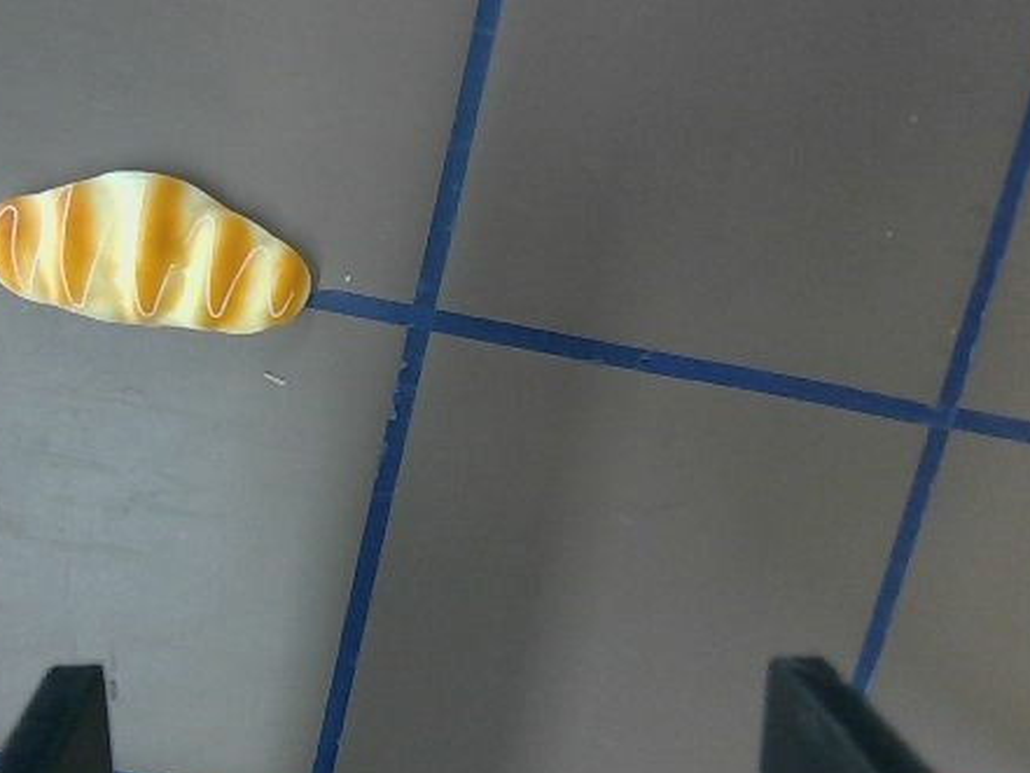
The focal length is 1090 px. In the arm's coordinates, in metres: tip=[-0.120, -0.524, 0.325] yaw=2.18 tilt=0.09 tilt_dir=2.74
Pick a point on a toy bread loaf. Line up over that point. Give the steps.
Toy bread loaf: pixel (145, 255)
Spot straight below the gripper: (343, 398)
Offset right in the picture ~ -0.079 m
Offset up in the picture ~ 0.062 m
Picture right, in the arm's axes = (cos(yaw), sin(yaw)) = (cos(2.18), sin(2.18)) = (-0.572, 0.820)
Picture up, in the arm's axes = (-sin(yaw), cos(yaw)) = (-0.820, -0.572)
Move = offset right * picture right + offset up * picture up = -0.079 * (-0.572, 0.820) + 0.062 * (-0.820, -0.572) = (-0.006, -0.100) m
Target = tip + move = (-0.120, -0.524) + (-0.006, -0.100) = (-0.126, -0.624) m
Distance to move = sqrt((-0.006)**2 + (-0.100)**2) = 0.100 m
Lined up before the move (within 0.02 m)? 0.100 >= 0.02, so no
